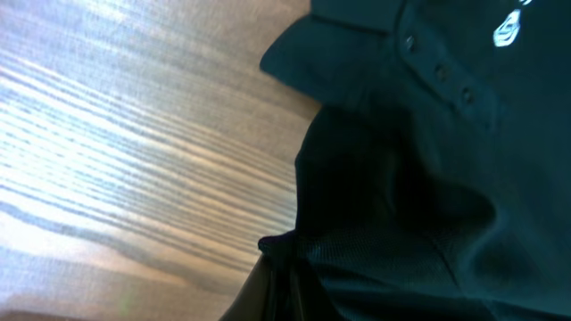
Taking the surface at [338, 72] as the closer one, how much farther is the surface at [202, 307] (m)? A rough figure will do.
about 0.07 m
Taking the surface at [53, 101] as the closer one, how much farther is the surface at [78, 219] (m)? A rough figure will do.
about 0.03 m
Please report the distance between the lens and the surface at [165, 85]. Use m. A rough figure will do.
about 0.20 m
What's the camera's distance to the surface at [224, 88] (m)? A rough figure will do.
about 0.20 m
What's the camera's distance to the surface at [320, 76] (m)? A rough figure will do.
about 0.21 m
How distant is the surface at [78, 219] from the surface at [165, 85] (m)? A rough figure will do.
about 0.13 m
